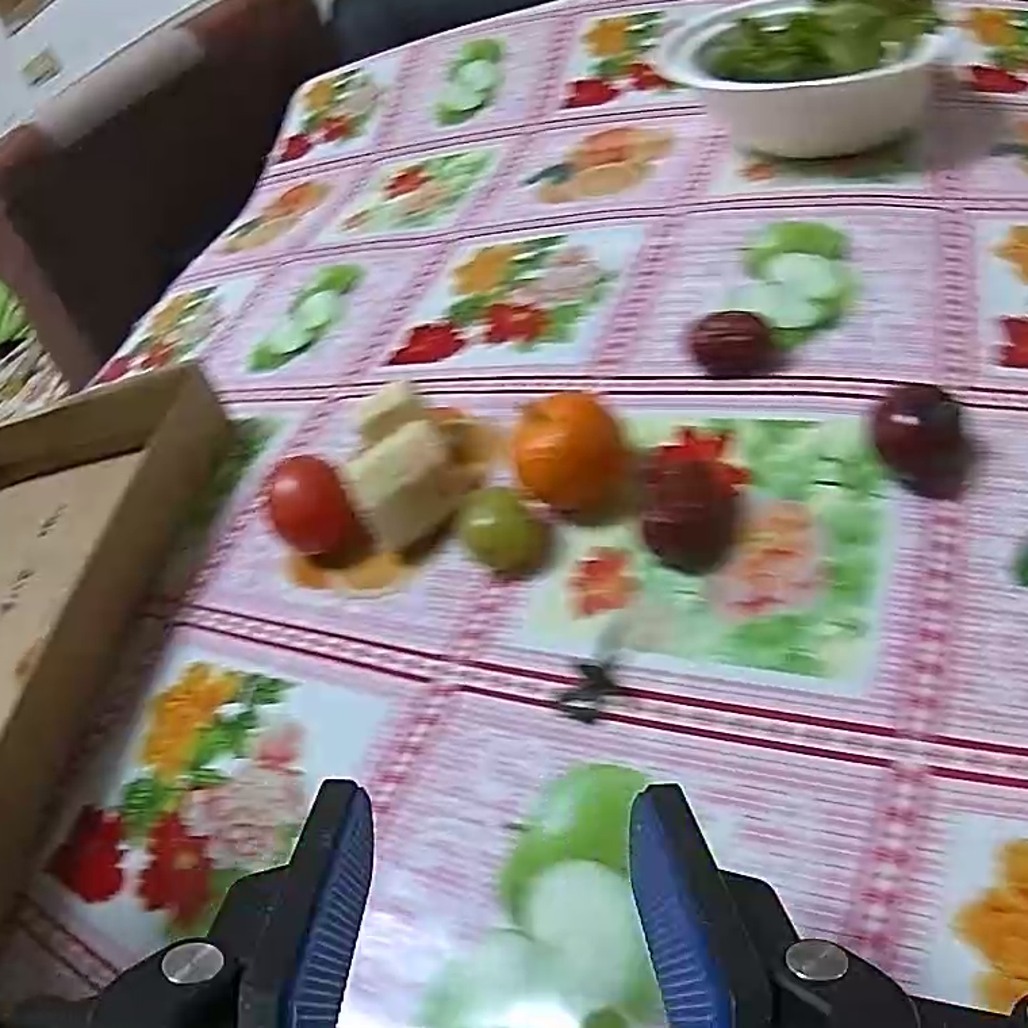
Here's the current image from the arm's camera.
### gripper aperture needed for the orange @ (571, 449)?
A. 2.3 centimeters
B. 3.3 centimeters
B

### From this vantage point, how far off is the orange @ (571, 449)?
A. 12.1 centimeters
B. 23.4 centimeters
B

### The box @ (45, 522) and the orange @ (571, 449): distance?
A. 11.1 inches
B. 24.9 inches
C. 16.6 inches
A

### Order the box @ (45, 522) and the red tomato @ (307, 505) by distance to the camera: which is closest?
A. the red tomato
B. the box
A

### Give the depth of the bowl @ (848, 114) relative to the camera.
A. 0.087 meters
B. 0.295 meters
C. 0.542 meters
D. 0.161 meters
B

